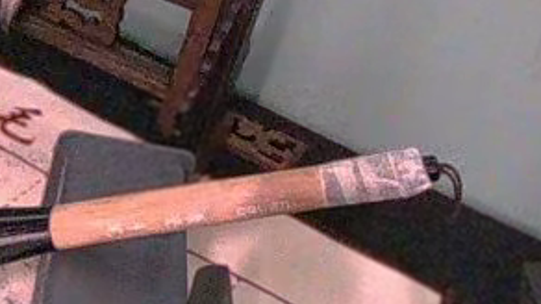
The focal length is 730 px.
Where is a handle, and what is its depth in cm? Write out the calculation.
Position in the image: (391, 175)
Opposite edges: (50, 230), (425, 170)
Span in the image = sqrt((425 - 50)^2 + (230 - 170)^2) = 380 px
Real span: about 11.2 cm
Distance from the camera = focal length * real span / span in the image = 730 * 11.2 / 380 = 21.5 cm
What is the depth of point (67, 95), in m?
0.389
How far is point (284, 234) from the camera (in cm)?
35.9
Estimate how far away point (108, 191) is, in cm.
25.4
